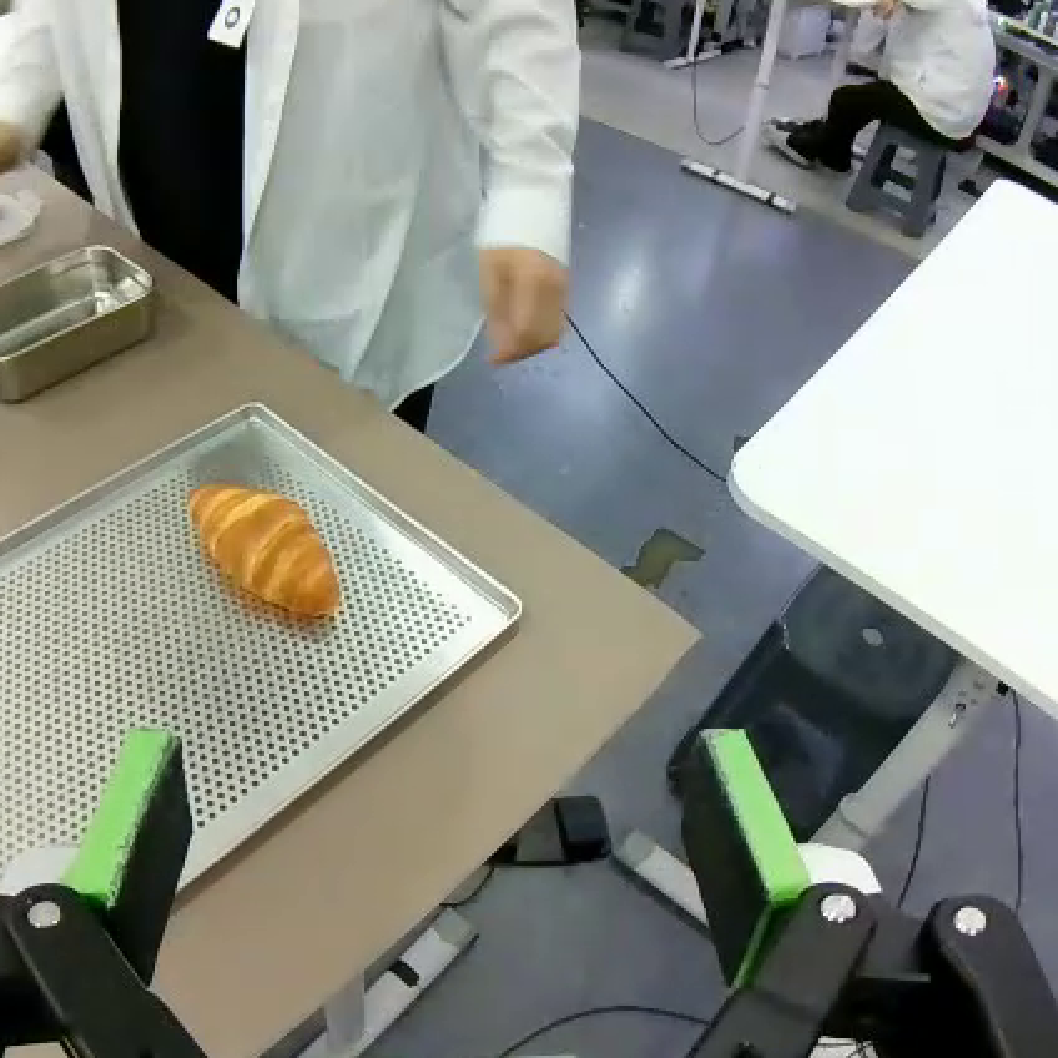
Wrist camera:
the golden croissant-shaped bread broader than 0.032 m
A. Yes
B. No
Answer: A
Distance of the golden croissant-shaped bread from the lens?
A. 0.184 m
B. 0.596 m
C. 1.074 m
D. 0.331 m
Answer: B
